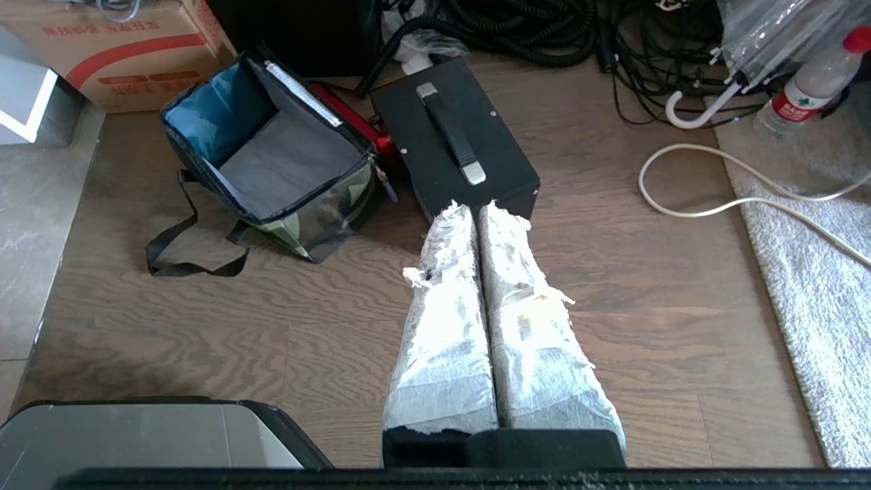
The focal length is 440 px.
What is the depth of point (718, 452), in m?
0.609
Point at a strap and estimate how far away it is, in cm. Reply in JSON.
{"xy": [182, 269], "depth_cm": 76.7}
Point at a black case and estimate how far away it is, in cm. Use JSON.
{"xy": [509, 186], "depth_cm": 62.6}
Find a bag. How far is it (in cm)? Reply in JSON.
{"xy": [267, 148], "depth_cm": 84.4}
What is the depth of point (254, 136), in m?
0.858
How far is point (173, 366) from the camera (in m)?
0.711
